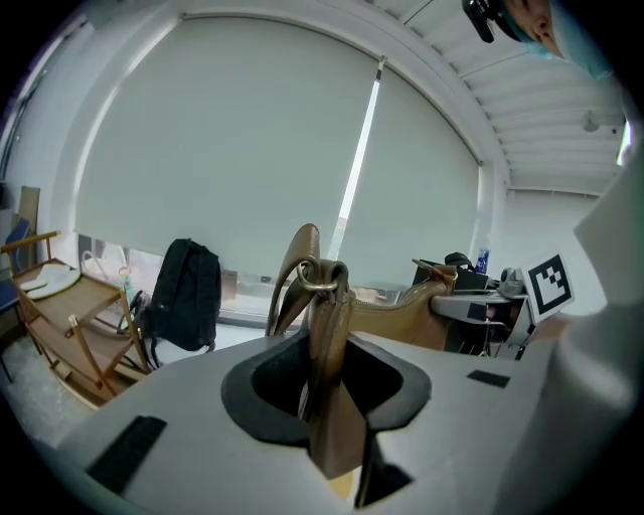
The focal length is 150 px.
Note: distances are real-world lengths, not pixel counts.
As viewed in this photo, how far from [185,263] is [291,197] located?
0.574 m

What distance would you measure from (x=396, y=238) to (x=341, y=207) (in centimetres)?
44.9

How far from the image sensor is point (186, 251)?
1.714 feet

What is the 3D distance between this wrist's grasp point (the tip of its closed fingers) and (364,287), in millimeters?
872

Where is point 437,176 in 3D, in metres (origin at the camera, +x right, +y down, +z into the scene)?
(0.951, -0.674, 1.016)

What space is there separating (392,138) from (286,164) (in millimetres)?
748

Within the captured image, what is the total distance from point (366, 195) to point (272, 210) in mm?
533

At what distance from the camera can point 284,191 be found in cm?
68.8

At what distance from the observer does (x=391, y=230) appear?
3.057 feet

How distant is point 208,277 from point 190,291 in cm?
10.9

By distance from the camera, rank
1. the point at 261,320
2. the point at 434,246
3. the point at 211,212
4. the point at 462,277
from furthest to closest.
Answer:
the point at 434,246 > the point at 261,320 > the point at 211,212 > the point at 462,277

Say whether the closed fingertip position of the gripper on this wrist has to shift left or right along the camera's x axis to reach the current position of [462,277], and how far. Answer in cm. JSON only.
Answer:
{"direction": "right", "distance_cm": 57.3}

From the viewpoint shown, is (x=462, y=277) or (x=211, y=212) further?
(x=211, y=212)

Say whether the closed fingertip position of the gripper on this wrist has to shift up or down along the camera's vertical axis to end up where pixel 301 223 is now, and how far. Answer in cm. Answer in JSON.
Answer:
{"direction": "up", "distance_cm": 21.8}

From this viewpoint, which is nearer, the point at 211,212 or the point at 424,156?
the point at 211,212

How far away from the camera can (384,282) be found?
98.4 cm

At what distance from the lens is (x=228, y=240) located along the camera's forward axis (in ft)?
2.125

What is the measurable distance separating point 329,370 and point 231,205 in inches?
29.65

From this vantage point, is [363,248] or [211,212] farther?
[363,248]

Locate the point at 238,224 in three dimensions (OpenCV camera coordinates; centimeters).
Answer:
(-40.2, -14.8, 65.0)

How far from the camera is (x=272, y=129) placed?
0.594 metres

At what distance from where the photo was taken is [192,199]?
21.45 inches

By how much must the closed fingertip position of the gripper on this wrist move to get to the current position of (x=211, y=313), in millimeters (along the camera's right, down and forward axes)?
(-510, 203, 451)

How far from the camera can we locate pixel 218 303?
0.620 metres

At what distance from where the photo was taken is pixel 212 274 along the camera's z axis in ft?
1.884

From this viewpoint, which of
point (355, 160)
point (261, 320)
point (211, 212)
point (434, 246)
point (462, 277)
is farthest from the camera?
point (434, 246)

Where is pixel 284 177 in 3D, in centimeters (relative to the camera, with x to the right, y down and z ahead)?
(-19.5, -38.2, 67.3)
